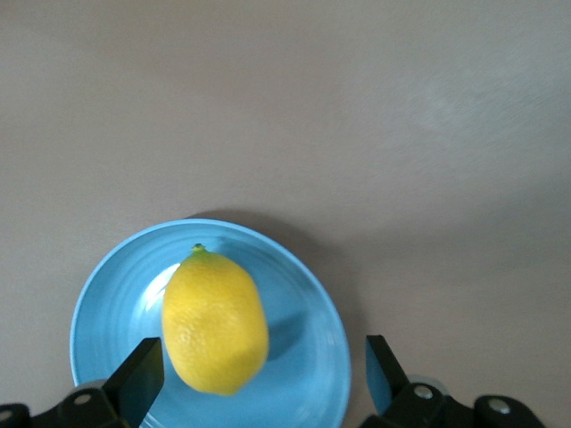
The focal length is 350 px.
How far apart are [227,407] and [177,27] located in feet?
0.876

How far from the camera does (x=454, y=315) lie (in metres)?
0.225

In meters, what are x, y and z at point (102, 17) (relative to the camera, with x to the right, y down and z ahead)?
(-0.129, -0.138, 0.238)

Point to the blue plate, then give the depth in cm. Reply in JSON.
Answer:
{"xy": [308, 358], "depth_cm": 22.7}

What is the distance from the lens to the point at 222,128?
0.235 m

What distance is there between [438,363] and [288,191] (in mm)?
153

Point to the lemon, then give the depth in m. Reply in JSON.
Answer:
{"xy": [215, 324], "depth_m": 0.188}

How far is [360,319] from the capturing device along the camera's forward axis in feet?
0.767

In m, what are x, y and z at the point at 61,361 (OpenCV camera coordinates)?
(-0.182, 0.117, 0.274)

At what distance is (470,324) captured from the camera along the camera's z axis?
8.82 inches

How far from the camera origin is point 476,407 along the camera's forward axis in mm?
98

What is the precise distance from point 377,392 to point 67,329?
0.252m

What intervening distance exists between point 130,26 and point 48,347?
254 mm

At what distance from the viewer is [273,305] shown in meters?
0.231

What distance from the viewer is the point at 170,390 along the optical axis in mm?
249

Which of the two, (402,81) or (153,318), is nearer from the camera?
(402,81)

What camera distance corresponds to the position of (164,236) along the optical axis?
0.754 ft

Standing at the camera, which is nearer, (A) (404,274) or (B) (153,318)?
(A) (404,274)
